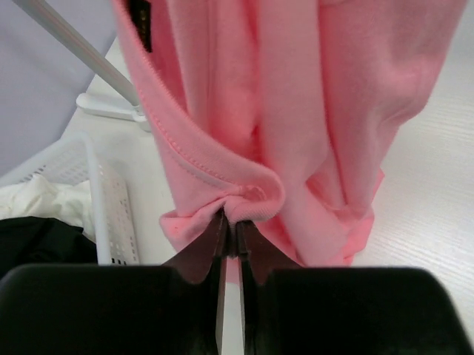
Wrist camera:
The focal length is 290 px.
the white laundry basket at pixel [69, 162] horizontal side vs hand: Left
gripper advance to level with the black garment at pixel [30, 239]: 7.7 cm
the white laundry basket at pixel [69, 162] offset from fingertips along pointing direction: 20.9 cm
the white cloth at pixel [37, 197] sideways correction: 26.8 cm to the left
TCP to the white cloth at pixel [37, 197] along tool axis: 14.6 cm
